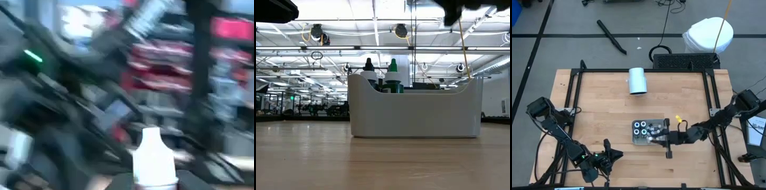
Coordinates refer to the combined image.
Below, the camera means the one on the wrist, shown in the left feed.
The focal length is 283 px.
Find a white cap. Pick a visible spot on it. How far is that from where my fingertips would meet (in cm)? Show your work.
Where the fingertips would meet: pixel (154, 180), depth ≈ 10.9 cm
White cap: pixel (151, 153), depth ≈ 10.1 cm
Ahead = object depth - fingertip depth = 10.1 - 10.9 = -0.8 cm
Right of the fingertips ≈ -0.2 cm
Down from the fingertips ≈ -1.1 cm
Straight-line distance = sqrt(ahead^2 + right^2 + down^2) = sqrt((-0.8)^2 + (-0.2)^2 + (-1.1)^2) = 1.4 cm
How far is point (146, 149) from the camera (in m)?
0.103
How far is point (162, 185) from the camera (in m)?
0.095
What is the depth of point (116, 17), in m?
0.412
